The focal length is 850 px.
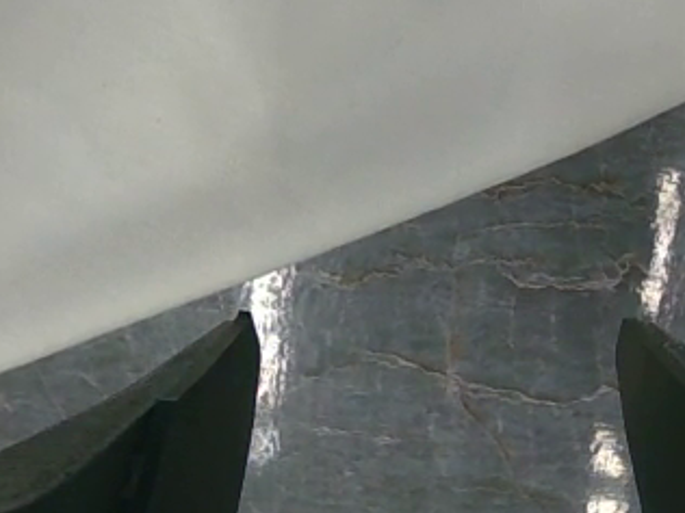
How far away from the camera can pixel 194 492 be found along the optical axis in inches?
4.56

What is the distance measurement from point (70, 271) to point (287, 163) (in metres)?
0.090

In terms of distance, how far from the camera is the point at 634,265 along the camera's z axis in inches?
10.25

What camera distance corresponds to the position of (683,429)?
4.16 inches

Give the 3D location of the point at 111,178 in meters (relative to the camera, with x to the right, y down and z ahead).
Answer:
(-0.078, -0.027, 0.302)

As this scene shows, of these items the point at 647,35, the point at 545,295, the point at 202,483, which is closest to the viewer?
the point at 202,483

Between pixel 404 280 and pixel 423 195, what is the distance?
2.9 cm

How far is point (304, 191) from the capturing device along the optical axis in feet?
0.933

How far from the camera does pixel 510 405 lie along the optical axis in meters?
0.280

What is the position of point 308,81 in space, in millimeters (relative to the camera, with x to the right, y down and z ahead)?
(-10, -57, 276)

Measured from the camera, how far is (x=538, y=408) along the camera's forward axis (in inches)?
10.94

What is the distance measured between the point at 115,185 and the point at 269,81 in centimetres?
6.7

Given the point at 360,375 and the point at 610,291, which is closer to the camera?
the point at 610,291

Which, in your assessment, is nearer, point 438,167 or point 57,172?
point 438,167

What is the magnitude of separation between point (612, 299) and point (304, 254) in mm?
103

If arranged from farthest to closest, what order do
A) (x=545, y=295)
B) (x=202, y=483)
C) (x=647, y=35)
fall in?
(x=545, y=295) → (x=647, y=35) → (x=202, y=483)

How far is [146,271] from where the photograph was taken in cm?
30.5

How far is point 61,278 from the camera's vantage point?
315mm

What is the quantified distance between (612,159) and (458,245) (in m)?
0.056

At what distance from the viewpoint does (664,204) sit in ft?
0.834

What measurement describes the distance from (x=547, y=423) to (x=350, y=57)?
13.6 centimetres

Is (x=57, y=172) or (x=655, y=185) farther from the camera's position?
(x=57, y=172)

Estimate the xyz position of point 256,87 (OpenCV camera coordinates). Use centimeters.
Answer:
(-2.7, -5.6, 28.2)
